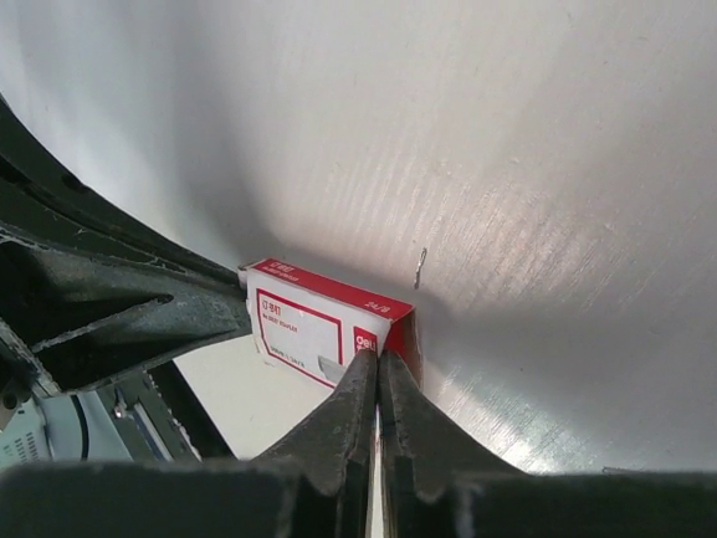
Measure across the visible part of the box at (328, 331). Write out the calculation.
True span ≈ 3.3 cm
Edges: (313, 379), (345, 283)
Apparent span = √((345 − 313)² + (379 − 283)²) = 101 px
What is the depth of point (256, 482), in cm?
3.3
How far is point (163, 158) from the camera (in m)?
0.242
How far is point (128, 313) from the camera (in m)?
0.184
